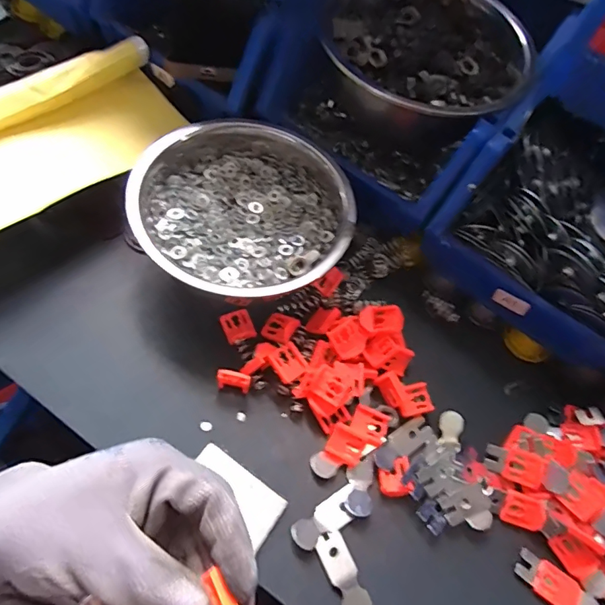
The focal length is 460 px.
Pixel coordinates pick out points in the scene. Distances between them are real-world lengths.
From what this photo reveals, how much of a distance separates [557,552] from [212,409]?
29.8 centimetres

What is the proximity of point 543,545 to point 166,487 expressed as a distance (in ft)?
1.026

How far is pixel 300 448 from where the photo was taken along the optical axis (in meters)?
0.381

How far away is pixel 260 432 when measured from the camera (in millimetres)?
383

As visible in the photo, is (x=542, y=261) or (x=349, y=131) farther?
(x=349, y=131)

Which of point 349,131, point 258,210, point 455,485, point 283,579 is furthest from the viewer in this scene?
point 349,131

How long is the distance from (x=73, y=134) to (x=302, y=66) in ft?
0.772

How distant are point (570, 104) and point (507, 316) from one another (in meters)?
0.193

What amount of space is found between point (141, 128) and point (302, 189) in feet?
0.652

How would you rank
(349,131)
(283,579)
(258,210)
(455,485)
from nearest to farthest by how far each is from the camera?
(283,579) → (455,485) → (258,210) → (349,131)

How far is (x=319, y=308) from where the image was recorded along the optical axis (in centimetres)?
42.8

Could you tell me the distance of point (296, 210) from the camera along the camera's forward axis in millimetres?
427

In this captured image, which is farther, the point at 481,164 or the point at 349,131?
the point at 349,131

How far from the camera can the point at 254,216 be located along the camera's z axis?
420mm

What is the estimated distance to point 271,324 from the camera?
1.377ft

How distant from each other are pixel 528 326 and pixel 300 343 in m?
0.217

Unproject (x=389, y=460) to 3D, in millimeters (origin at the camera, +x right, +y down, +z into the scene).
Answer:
(72, 129, 379)

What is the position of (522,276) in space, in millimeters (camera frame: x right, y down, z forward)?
(192, -23, 391)

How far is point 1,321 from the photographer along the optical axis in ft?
1.382

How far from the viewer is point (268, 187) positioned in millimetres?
443

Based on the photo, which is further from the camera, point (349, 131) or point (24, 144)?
point (349, 131)

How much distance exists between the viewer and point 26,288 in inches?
17.29

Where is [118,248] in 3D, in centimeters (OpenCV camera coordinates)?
(-17.7, -5.3, 45.0)
